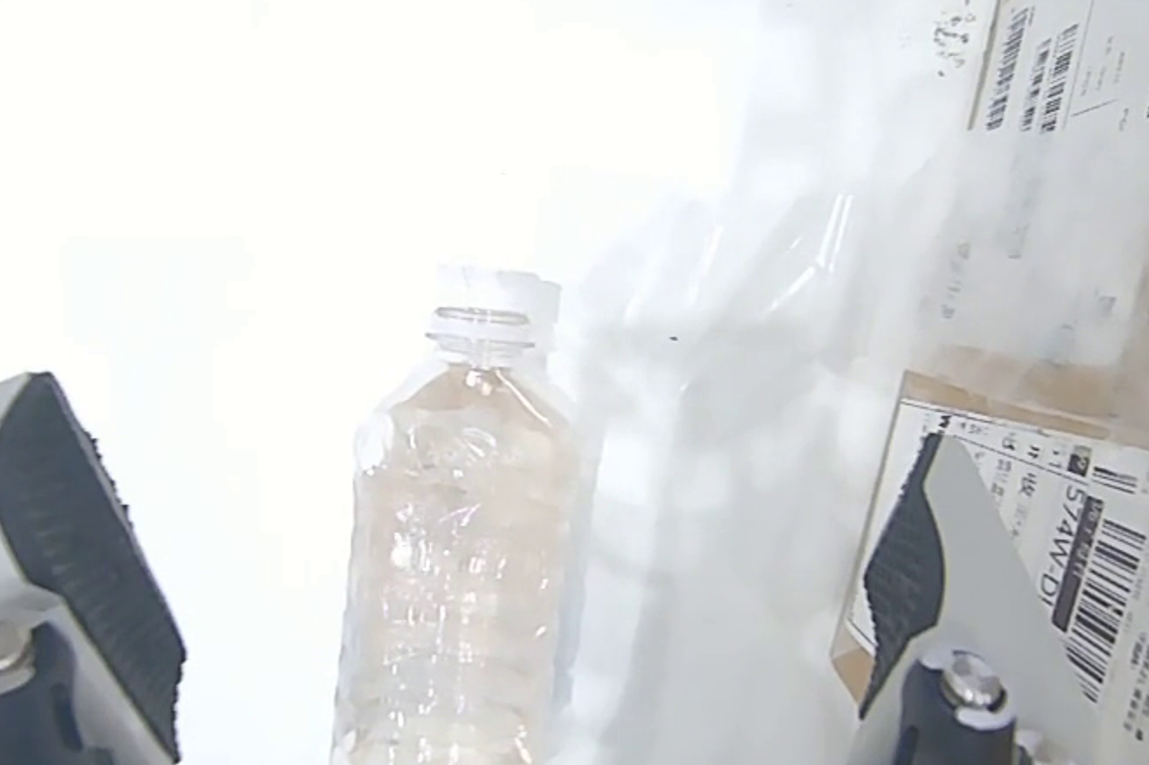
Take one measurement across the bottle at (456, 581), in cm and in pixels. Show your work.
Actual span: about 6.9 cm
Endpoints: (349, 571), (563, 591)
Apparent span = sqrt((563 - 349)^2 + (591 - 571)^2) = 215 px
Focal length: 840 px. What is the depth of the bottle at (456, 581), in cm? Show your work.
Distance from the camera = focal length * actual span / apparent span = 840 * 6.9 / 215 = 27.0 cm
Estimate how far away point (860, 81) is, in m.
0.253
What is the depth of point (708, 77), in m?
0.256
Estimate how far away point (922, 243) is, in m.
0.261
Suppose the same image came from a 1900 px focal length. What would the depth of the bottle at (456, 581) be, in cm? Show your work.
Distance from the camera = focal length * actual span / apparent span = 1900 * 6.9 / 215 = 61.0 cm
